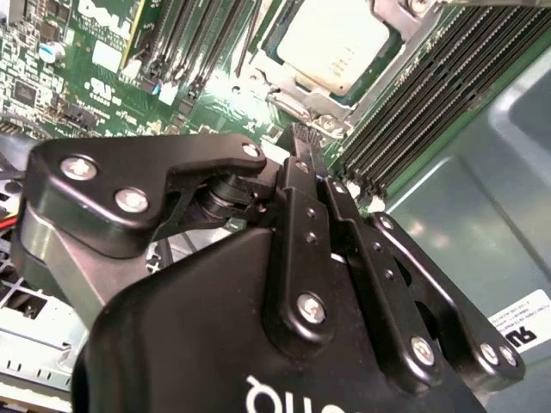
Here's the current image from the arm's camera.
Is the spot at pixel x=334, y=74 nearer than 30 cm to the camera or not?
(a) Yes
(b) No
a
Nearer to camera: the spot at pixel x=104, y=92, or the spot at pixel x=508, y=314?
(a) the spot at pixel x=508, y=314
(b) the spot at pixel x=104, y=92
a
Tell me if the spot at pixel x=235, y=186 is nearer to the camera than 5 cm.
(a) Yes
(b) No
b
